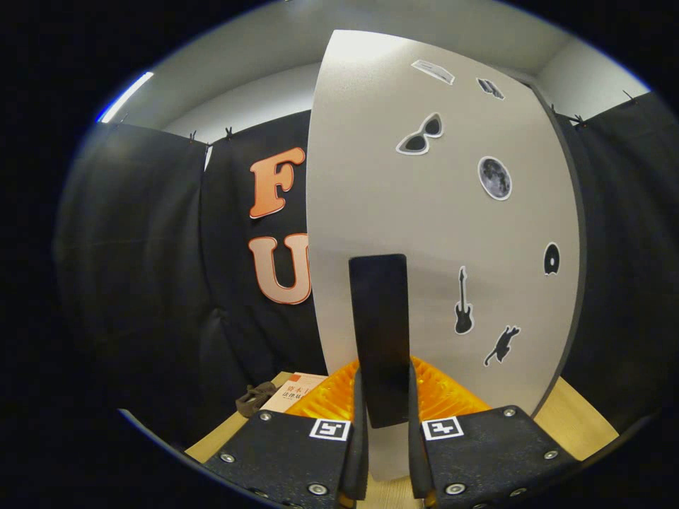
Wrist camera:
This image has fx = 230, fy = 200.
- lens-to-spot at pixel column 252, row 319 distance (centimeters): 98.4
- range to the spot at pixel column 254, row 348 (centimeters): 98.4
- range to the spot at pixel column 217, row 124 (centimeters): 109.5
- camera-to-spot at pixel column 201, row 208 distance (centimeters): 102.4
